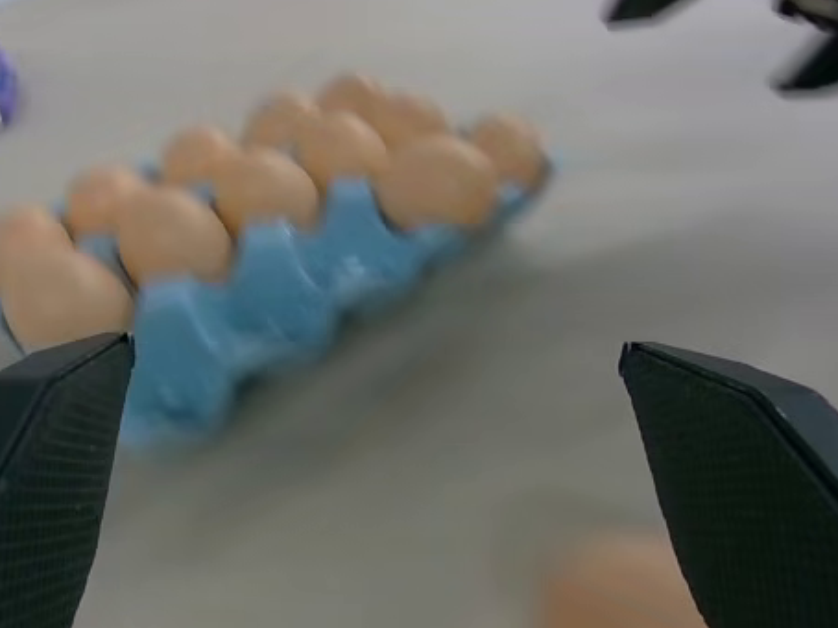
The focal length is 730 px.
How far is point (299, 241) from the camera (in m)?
0.257
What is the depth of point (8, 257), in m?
0.253
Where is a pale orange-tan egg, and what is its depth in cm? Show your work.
Position in the image: (172, 237)
Endpoints: (117, 238), (226, 232)
Span in pixels = √((226 − 117)² + (238 − 232)²) = 109 px
Physical span ≈ 3.6 cm
Distance = focal length × physical span ÷ span in pixels = 730 × 3.6 ÷ 109 = 24.1 cm
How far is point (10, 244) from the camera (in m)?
0.256
